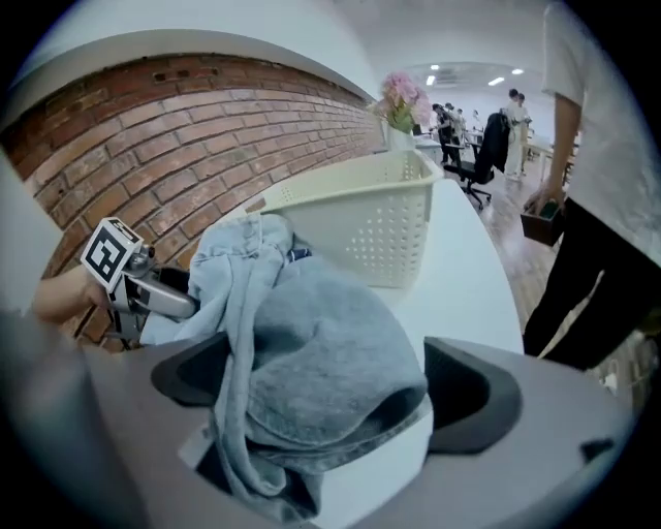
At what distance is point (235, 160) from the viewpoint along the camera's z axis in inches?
15.98

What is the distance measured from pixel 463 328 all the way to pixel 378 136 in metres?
2.666

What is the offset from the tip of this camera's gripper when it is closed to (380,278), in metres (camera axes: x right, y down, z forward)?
(0.078, -0.035, 0.085)

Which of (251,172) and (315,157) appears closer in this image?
(251,172)

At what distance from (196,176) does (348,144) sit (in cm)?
115.9

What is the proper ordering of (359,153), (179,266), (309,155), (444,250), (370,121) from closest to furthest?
1. (444,250)
2. (179,266)
3. (309,155)
4. (359,153)
5. (370,121)

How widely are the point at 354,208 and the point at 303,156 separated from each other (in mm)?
717

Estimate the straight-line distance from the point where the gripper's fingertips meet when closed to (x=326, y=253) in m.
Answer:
0.109

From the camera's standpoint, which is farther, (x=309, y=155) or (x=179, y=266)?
(x=309, y=155)

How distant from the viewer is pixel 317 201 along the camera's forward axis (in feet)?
0.468

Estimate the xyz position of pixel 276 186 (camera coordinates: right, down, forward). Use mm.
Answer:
(-134, -215, 395)

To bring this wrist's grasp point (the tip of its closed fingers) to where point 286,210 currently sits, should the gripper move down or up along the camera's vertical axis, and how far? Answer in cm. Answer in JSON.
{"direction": "up", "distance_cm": 11.2}

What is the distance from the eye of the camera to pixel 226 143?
0.366 metres

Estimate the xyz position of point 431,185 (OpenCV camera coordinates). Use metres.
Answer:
(0.081, -0.060, 0.098)

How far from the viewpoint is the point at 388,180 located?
0.987 ft

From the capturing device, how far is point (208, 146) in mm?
322

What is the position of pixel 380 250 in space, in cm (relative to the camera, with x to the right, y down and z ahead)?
(5.9, -1.4, 15.8)

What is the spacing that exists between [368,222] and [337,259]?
0.069 meters

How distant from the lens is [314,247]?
192 mm

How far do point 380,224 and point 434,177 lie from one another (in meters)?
0.061

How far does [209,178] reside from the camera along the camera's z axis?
1.147 ft

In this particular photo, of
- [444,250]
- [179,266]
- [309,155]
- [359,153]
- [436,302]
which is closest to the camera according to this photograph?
[436,302]

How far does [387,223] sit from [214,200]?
468mm

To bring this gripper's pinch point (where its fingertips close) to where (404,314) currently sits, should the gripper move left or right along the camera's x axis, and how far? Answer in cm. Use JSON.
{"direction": "right", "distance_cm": 10.2}

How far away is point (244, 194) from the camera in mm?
453

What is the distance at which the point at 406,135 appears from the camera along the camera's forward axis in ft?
0.865
